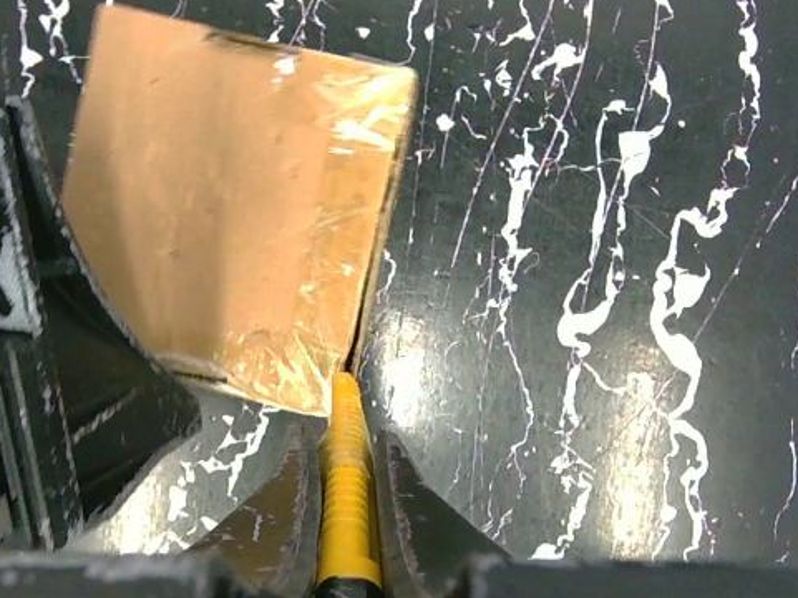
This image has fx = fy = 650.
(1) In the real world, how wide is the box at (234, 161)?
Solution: 4.1 in
